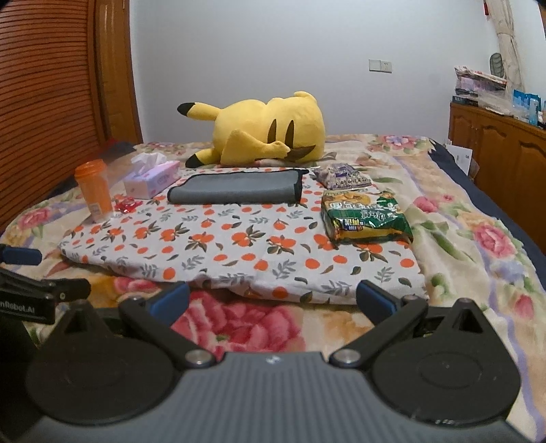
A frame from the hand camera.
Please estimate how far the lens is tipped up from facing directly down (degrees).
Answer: 61°.
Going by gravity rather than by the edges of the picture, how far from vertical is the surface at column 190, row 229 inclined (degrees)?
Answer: 90°.
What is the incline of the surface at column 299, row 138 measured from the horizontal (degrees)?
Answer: 86°.
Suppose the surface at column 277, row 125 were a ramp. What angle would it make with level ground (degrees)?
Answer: 66°.
